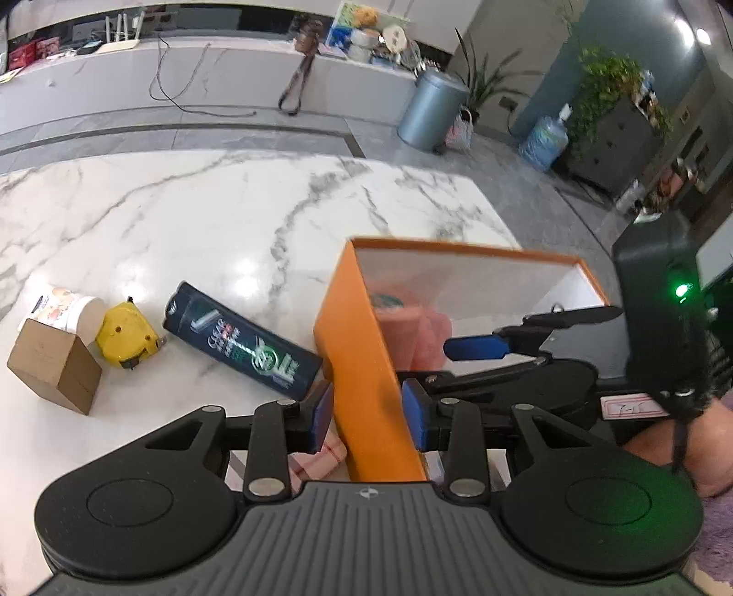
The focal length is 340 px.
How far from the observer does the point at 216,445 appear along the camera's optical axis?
79 millimetres

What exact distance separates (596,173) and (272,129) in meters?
2.689

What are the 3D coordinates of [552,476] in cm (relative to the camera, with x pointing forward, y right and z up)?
(5.8, 3.8, -3.5)

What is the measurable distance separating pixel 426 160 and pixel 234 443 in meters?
1.676

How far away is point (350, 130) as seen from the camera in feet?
4.879

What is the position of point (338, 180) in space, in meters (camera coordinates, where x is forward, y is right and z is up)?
(0.470, -0.044, 0.182)

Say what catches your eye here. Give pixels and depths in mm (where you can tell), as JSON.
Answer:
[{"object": "brown carton", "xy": [55, 372]}, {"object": "yellow tape measure", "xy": [126, 339], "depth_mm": 221}, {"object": "white cup", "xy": [69, 307]}, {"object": "dark shampoo bottle", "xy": [243, 342], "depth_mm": 247}, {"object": "orange box", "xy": [362, 349], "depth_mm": 211}]

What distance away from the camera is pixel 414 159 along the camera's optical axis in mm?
1519

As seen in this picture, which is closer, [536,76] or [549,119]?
[536,76]

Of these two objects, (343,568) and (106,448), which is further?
(106,448)

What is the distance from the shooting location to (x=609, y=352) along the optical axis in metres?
0.125

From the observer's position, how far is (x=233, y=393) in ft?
0.826

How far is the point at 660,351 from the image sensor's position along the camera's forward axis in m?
0.085

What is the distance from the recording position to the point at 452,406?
10.3cm

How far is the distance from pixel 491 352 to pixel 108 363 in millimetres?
303

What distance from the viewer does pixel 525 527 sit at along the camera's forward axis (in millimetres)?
46

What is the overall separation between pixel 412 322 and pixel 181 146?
125.4 cm

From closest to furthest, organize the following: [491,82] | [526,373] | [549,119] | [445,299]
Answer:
[526,373] < [445,299] < [491,82] < [549,119]
